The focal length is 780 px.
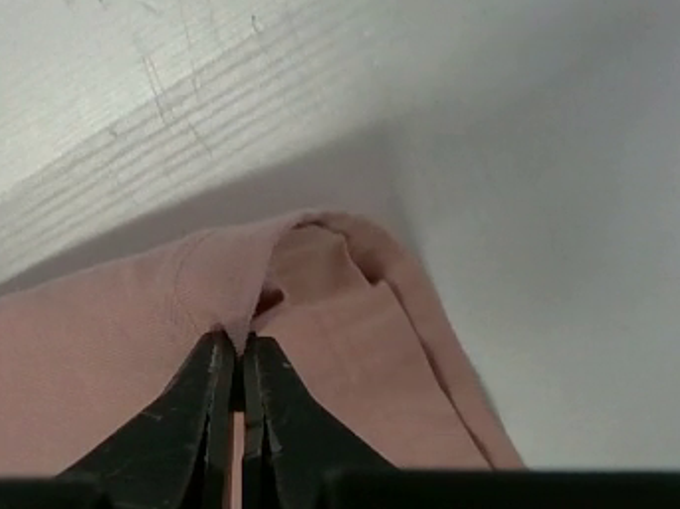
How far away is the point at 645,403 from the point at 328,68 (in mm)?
142

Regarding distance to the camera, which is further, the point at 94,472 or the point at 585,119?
the point at 585,119

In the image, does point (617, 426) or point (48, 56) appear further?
point (617, 426)

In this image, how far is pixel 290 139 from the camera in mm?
236

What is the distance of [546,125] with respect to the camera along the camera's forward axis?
0.233m

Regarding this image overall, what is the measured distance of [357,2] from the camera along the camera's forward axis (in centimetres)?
22.5

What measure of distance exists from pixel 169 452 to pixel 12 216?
18.6 centimetres

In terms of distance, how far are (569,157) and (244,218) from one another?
3.84 inches

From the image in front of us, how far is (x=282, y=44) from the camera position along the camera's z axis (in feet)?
0.750

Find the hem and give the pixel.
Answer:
[264, 282]

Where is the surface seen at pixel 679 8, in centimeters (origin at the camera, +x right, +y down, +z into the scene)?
(9.1, -6.7, 22.3)

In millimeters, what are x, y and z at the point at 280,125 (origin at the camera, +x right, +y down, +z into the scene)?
(-18, -39, 235)

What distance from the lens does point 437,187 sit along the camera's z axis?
0.239m

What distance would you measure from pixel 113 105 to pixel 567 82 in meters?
0.134

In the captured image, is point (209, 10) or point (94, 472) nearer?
point (94, 472)

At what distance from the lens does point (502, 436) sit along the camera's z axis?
0.258 metres

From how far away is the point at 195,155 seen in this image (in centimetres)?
23.8

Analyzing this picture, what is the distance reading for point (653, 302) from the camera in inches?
9.69

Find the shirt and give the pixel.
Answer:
(86, 365)
